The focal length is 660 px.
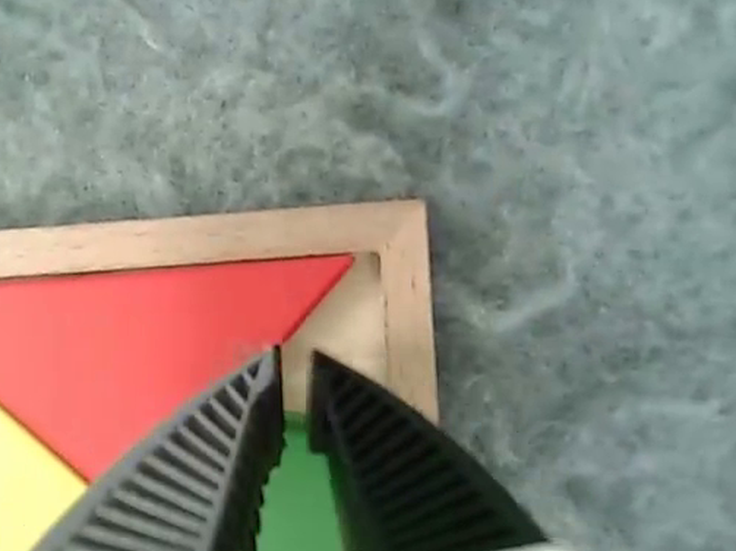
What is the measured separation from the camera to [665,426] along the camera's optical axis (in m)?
0.14

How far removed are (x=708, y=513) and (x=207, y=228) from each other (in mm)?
119

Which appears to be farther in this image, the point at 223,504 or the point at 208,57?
the point at 208,57

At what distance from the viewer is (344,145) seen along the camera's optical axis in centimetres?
13.9

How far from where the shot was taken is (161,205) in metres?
0.14

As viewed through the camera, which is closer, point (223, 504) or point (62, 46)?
point (223, 504)

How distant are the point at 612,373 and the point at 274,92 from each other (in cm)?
9.2

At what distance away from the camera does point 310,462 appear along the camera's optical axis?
13.1 cm

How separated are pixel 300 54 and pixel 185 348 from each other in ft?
0.21

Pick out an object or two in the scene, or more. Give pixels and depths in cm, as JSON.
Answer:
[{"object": "square wooden tray", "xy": [406, 307], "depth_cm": 13.1}, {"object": "red triangle", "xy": [133, 336], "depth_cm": 13.1}]

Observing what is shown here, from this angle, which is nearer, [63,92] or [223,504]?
[223,504]

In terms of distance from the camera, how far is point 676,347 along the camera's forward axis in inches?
5.48

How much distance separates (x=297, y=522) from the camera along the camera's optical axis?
131 mm

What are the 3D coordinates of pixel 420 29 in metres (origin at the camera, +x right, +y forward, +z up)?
(0.011, 0.139, 0.051)

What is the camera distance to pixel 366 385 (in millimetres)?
116

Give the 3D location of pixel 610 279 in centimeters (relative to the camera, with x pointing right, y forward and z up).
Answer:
(5.1, 13.9, -0.1)

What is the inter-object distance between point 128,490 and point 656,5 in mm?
134

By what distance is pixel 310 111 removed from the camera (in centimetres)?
13.9
